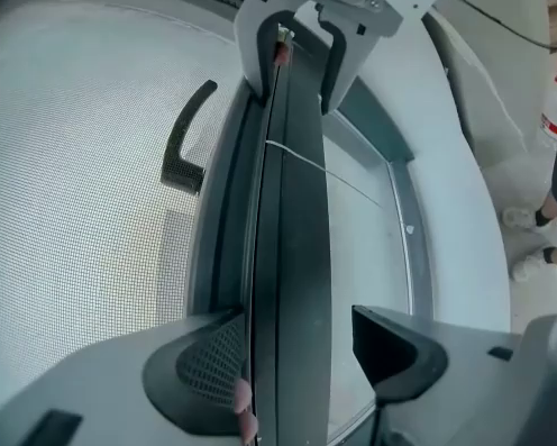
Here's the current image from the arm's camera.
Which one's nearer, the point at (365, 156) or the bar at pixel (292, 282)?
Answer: The bar at pixel (292, 282).
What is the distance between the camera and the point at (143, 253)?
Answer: 130 mm.
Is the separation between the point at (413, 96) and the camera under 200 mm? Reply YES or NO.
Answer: NO.
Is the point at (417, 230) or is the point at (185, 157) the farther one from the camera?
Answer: The point at (417, 230).
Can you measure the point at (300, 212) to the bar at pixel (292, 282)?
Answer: 55 mm.
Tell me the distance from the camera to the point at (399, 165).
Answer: 609 mm.
